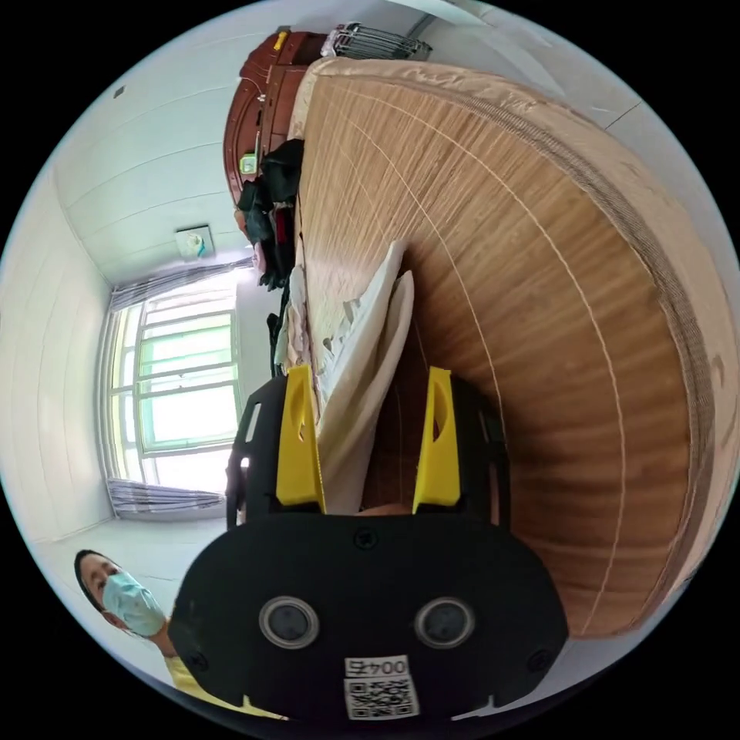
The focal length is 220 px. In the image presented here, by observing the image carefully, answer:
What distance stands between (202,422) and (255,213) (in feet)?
7.479

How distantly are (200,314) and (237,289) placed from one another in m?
0.614

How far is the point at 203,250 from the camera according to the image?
2.023m

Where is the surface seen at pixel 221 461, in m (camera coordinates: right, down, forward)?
(-1.748, 0.978, 2.035)

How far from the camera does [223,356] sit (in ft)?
7.562

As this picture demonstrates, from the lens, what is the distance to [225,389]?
7.358 feet

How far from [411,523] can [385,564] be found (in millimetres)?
13

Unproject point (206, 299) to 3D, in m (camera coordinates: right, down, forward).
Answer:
(-2.254, -1.052, 2.325)

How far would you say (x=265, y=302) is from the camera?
98.73 inches

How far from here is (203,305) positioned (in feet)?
7.558

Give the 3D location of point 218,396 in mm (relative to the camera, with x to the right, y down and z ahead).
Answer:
(-1844, 236, 2202)

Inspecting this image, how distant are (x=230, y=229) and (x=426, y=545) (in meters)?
3.217

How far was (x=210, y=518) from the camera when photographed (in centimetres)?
171.7

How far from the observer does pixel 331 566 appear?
39mm

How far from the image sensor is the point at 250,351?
235.4 centimetres

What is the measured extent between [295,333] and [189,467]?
2.351 metres

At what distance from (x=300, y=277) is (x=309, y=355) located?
38.7 cm

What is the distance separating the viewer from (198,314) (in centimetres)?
226.0
